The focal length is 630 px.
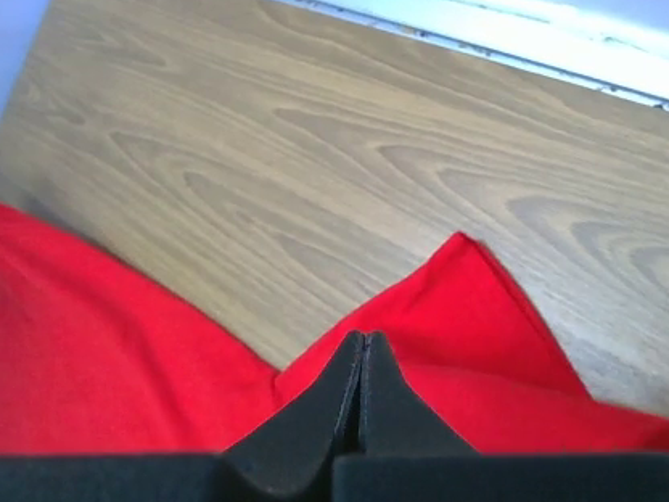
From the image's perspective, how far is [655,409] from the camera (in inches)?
9.48

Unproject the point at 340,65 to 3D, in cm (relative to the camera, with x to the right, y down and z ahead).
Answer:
(0.4, -11.6, 39.8)

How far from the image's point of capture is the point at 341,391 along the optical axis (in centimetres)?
10.6

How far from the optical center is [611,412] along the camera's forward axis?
23.4cm

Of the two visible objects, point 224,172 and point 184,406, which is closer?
point 184,406

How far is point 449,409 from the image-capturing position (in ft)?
0.897

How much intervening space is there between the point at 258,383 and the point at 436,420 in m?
0.299

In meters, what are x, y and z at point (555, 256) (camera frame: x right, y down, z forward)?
(0.101, 0.003, 0.282)

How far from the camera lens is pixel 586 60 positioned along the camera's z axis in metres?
0.293

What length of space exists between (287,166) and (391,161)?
0.270 ft

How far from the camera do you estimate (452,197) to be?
1.063 ft

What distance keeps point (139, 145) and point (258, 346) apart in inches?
8.86

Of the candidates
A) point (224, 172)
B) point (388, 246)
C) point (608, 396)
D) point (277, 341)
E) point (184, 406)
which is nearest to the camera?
point (608, 396)

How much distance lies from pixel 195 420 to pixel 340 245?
14.8cm

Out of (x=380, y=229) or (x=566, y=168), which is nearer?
(x=566, y=168)

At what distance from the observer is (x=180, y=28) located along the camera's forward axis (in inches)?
20.62

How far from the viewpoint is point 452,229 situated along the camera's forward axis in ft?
1.049

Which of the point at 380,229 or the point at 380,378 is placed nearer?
the point at 380,378

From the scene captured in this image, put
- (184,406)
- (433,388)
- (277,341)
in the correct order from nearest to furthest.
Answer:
(433,388) < (277,341) < (184,406)

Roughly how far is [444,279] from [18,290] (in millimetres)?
411

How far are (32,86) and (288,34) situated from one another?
36.9cm

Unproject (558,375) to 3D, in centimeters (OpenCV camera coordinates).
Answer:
(9.8, 5.4, 26.7)

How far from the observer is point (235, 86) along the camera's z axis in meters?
0.461
